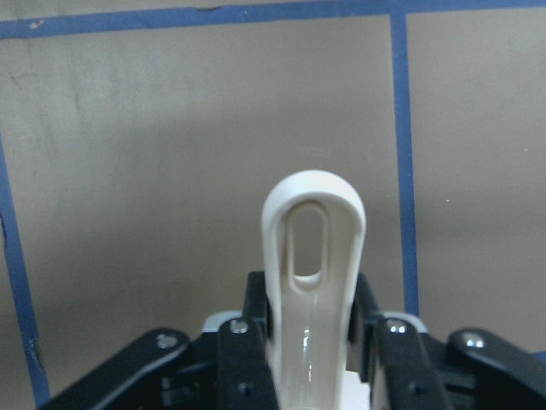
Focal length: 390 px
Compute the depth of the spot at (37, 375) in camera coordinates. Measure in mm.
228
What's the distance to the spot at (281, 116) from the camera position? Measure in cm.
22.4
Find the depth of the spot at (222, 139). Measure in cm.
22.3
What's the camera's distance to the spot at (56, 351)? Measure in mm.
227
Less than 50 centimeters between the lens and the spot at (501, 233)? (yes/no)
yes
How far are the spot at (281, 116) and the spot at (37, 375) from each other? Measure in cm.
20.6
